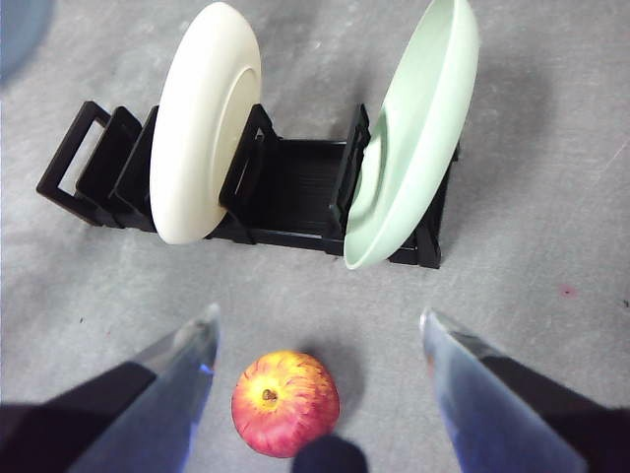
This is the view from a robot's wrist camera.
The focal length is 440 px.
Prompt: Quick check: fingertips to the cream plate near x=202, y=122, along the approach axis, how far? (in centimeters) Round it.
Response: Roughly 19cm ahead of the tips.

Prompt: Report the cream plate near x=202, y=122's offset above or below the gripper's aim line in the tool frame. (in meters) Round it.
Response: You'd move 0.04m up.

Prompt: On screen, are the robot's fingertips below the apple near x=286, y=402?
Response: No.

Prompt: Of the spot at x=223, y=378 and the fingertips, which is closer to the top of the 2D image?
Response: The fingertips are nearer the top of the 2D image than the spot at x=223, y=378.

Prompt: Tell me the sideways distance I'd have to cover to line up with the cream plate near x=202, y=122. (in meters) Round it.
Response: Best guess: 0.08m left.

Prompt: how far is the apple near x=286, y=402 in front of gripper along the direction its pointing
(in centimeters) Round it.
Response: 12cm from the fingertips.

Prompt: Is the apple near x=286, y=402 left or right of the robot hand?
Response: Left for the apple near x=286, y=402.

